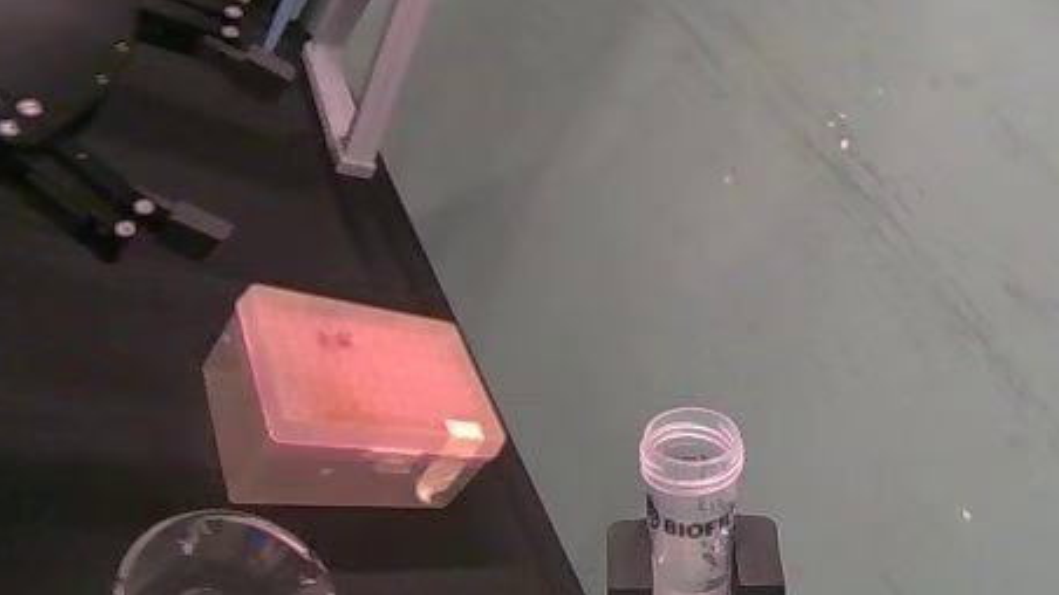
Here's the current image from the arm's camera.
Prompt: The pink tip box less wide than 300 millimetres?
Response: yes

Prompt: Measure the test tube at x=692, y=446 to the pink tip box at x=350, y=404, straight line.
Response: 285 millimetres

